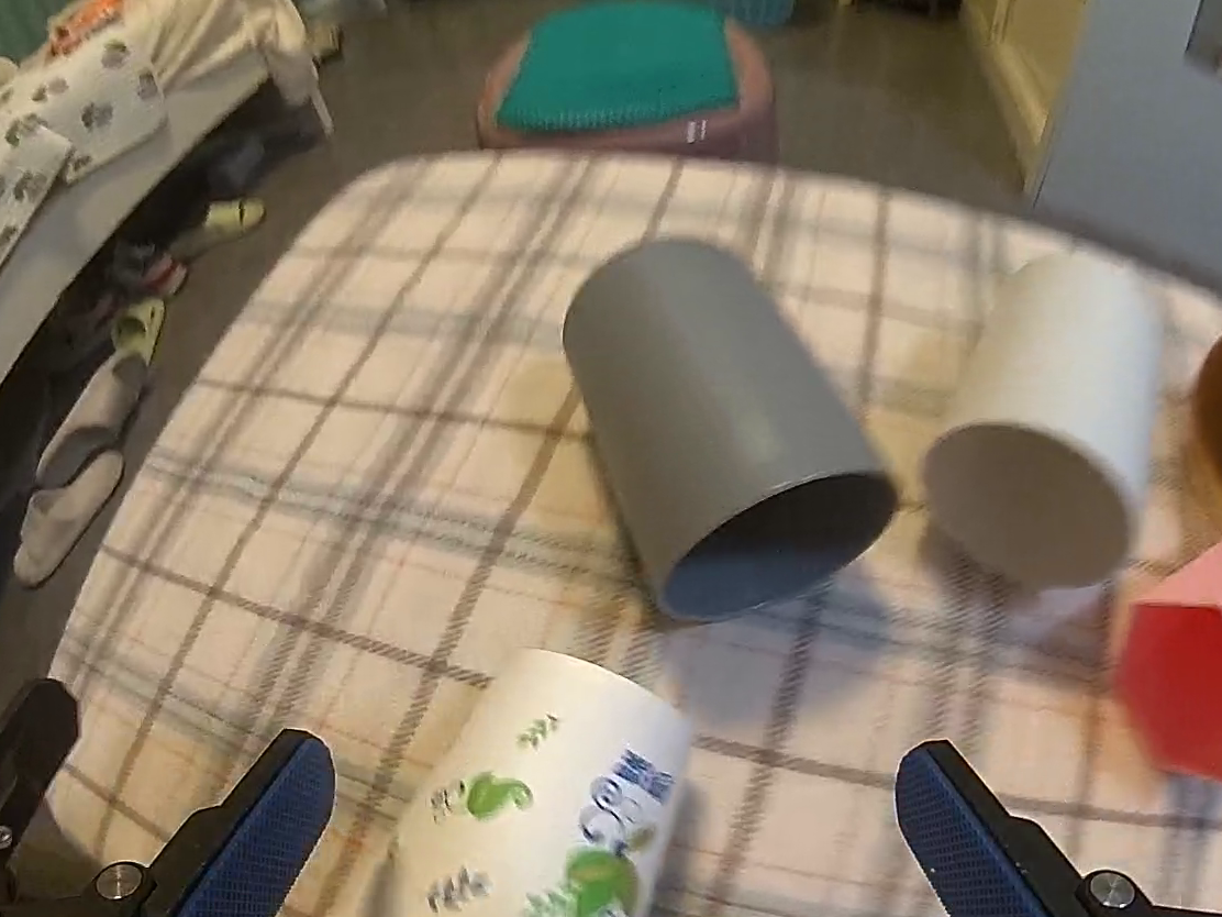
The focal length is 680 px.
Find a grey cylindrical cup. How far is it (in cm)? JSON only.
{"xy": [750, 486], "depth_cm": 14.7}
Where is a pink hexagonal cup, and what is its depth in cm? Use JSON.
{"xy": [1196, 675], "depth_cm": 14.0}
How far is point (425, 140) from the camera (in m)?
1.307
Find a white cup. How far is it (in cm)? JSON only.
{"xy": [523, 863], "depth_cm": 12.1}
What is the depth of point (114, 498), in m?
0.916
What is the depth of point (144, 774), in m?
0.196
